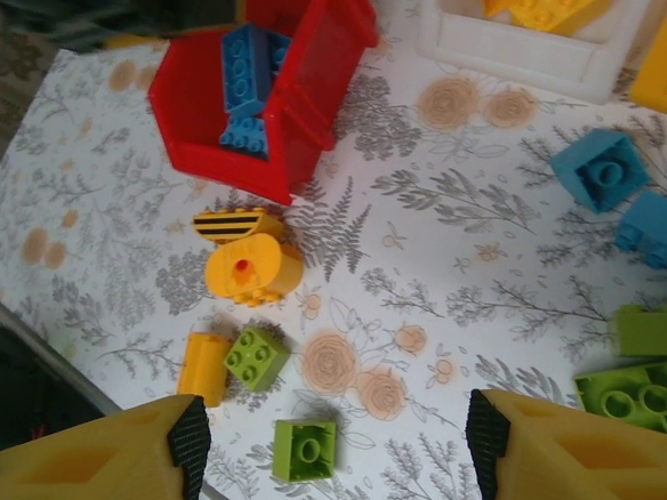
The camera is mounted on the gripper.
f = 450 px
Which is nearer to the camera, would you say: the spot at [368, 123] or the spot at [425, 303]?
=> spot at [425, 303]
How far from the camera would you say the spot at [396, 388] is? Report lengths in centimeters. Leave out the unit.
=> 27.3
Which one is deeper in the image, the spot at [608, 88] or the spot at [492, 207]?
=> spot at [492, 207]
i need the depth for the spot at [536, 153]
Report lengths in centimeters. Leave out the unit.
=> 27.3
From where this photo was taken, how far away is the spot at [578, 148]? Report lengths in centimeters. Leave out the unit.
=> 24.4
